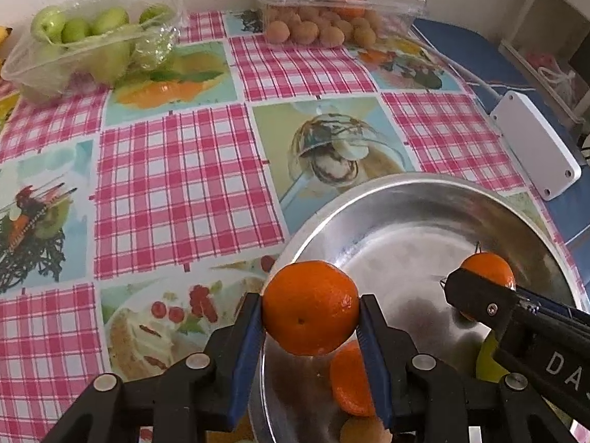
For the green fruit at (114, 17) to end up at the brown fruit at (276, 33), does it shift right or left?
right
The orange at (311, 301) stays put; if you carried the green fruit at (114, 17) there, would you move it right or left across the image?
right
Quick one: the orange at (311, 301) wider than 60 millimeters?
no
